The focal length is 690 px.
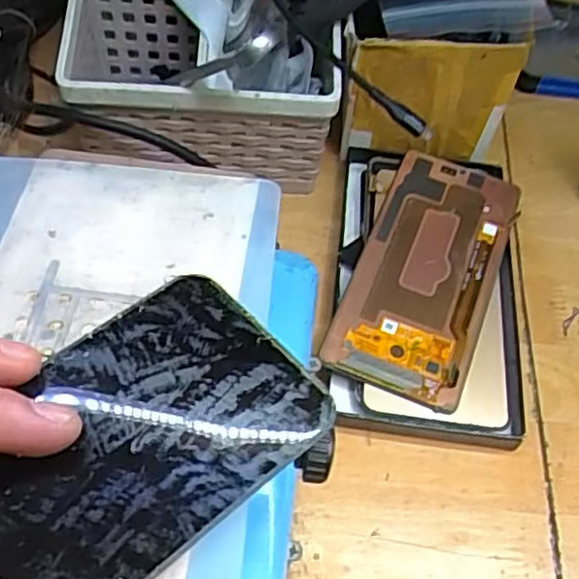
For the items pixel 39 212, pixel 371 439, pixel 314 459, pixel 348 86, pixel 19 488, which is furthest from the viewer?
pixel 348 86

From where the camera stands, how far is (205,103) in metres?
0.361

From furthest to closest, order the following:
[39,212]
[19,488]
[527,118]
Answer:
[527,118]
[39,212]
[19,488]

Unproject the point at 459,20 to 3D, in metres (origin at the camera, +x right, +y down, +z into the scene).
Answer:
(0.086, -0.136, 0.356)

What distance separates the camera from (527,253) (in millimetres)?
401

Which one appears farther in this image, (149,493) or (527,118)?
(527,118)

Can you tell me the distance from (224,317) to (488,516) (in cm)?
18.4

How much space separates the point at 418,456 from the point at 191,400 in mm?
173

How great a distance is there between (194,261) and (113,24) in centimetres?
24.4

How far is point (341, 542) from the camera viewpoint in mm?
310

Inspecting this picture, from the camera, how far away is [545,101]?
1.524ft

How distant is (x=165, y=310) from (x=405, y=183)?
0.228 metres

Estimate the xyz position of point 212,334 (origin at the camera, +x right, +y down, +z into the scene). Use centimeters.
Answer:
(-2.3, 1.3, 20.5)

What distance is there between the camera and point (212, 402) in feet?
0.632

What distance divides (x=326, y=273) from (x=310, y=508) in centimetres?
13.0

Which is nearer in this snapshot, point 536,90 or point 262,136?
point 262,136

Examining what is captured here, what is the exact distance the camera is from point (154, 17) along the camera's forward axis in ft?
1.309

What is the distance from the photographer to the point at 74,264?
0.223 meters

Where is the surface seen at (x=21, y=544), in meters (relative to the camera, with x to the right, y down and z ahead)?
(-0.066, 0.063, 0.170)

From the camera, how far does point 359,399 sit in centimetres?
34.0

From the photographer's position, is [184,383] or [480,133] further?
[480,133]

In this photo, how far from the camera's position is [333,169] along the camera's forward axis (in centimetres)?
43.2

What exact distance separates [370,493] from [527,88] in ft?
0.959
